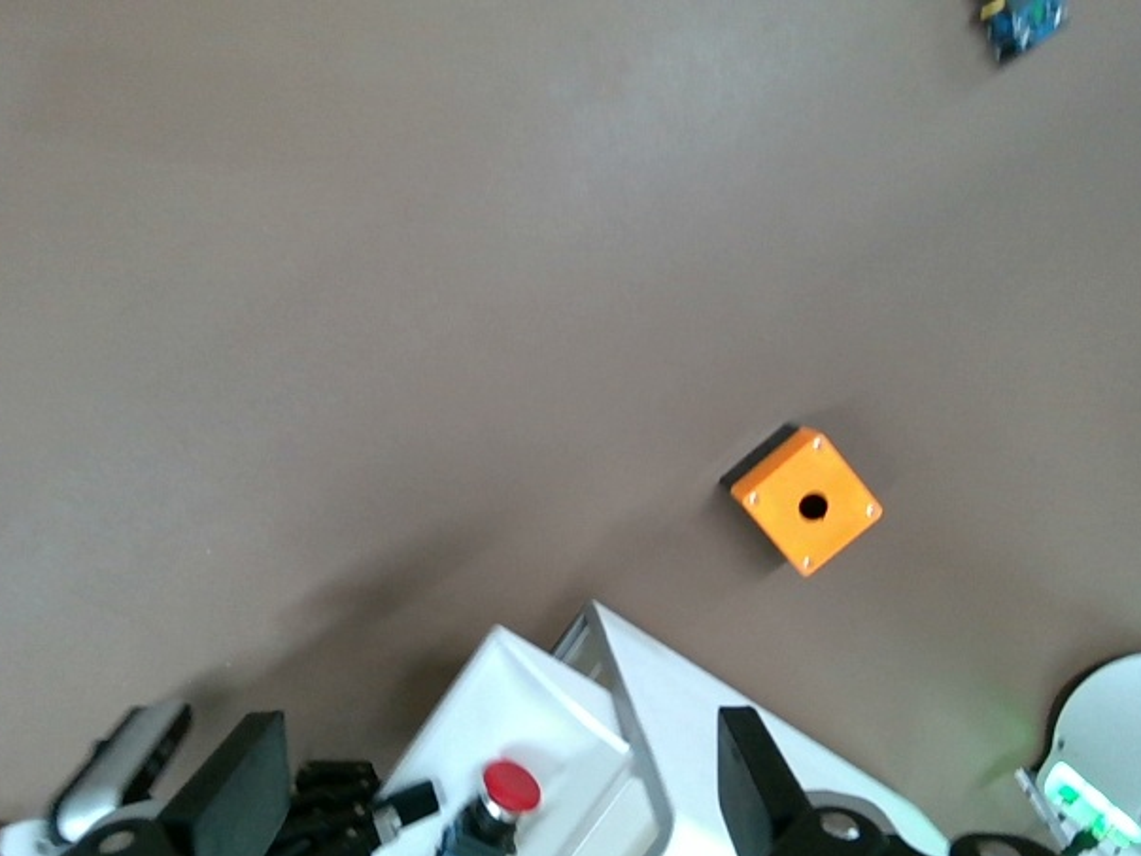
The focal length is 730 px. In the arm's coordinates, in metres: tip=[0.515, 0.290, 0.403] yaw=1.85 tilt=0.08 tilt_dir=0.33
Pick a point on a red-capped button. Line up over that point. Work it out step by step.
Red-capped button: at (514, 792)
Going straight down, the gripper lands at: (528, 433)
Offset right in the image ≈ -0.009 m
Offset up in the image ≈ -0.192 m
Image right, in the arm's axes = (cos(yaw), sin(yaw)) = (cos(1.85), sin(1.85)) = (-0.276, 0.961)
Image up, in the arm's axes = (-sin(yaw), cos(yaw)) = (-0.961, -0.276)
Move = offset right · image right + offset up · image up = -0.009 · (-0.276, 0.961) + (-0.192) · (-0.961, -0.276) = (0.187, 0.044) m
Goal = tip + move = (0.515, 0.290) + (0.187, 0.044) = (0.702, 0.334) m
Length of the move = √(0.187² + 0.044²) = 0.192 m
Already lined up (within 0.02 m)? 0.192 ≥ 0.02, so no
